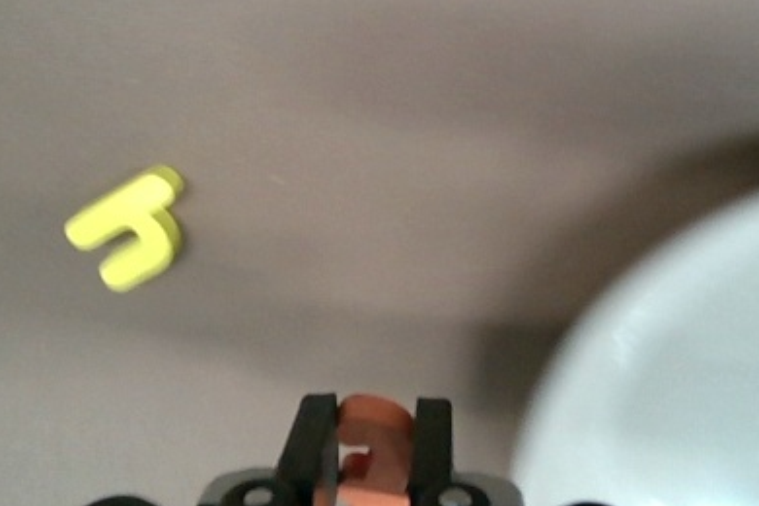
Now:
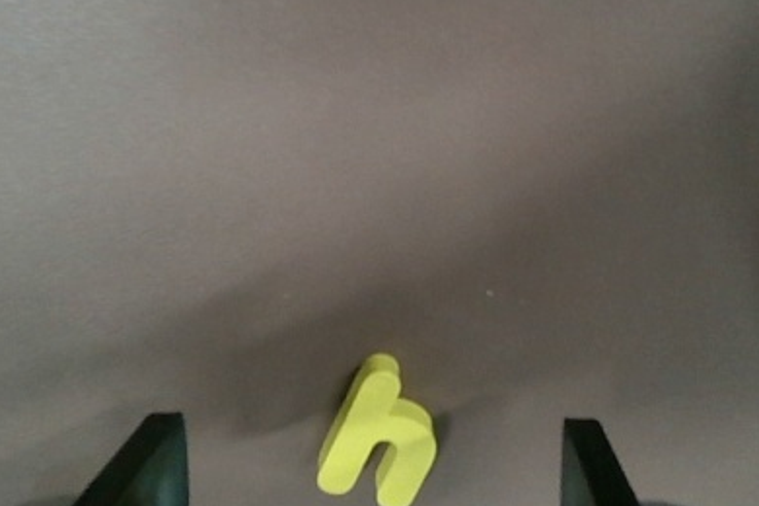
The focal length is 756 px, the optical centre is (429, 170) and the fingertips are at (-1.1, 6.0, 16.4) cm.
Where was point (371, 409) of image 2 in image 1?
[137, 201]
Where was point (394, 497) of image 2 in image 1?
[116, 275]
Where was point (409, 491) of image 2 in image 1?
[129, 277]
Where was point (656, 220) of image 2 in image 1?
[427, 207]
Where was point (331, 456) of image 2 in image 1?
[86, 216]
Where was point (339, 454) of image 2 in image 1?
[93, 218]
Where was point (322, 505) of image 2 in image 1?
[60, 246]
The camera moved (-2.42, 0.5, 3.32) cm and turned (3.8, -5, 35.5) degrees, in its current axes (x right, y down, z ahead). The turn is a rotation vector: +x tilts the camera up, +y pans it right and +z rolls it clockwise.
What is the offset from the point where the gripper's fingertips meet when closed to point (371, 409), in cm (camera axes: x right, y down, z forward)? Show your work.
Match in image 1: (137, 201)
Lens distortion: small
Corrected for the turn = (137, 201) rotated by (-3.8, 5, -35.5) degrees = (289, 389)
Shift in x = 289 - 371 = -82 px
Pixels from centre = 289 - 429 = -140 px
Depth = (focal length · move right - pixels from centre · move ahead) / shift = (756 · (-2.42) - (-140) · 3.32) / (-82) = (-1829.52 - (-464.8)) / (-82) = -1364.72 / (-82) = 16.6 cm
Right of the camera = (x - centre x) · depth / focal length = (371 - 429) · 16.6 / 756 = -1.3 cm
Down from the camera = (y - centre y) · depth / focal length = (409 - 170) · 16.6 / 756 = 5.2 cm
From the fingertips = (right, down, depth) - fingertips = (-1.3, 5.2, 16.6) - (-1.1, 6.0, 16.4) = (-0.2, -0.8, 0.2) cm
Would closing now pinch that exact spot? yes
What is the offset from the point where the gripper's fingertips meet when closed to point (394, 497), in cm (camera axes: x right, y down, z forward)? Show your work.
Match in image 1: (116, 275)
Lens distortion: small
Corrected for the turn = (116, 275) rotated by (-3.8, 5, -35.5) degrees = (313, 462)
Shift in x = 313 - 394 = -81 px
Pixels from centre = 313 - 429 = -116 px
Depth = (focal length · move right - pixels from centre · move ahead) / shift = (756 · (-2.42) - (-116) · 3.32) / (-81) = (-1829.52 - (-385.12)) / (-81) = -1444.4 / (-81) = 17.8 cm
Right of the camera = (x - centre x) · depth / focal length = (394 - 429) · 17.8 / 756 = -0.8 cm
Down from the camera = (y - centre y) · depth / focal length = (497 - 170) · 17.8 / 756 = 7.7 cm
From the fingertips = (right, down, depth) - fingertips = (-0.8, 7.7, 17.8) - (-1.1, 6.0, 16.4) = (0.3, 1.7, 1.4) cm
Would closing now pinch that exact spot? no
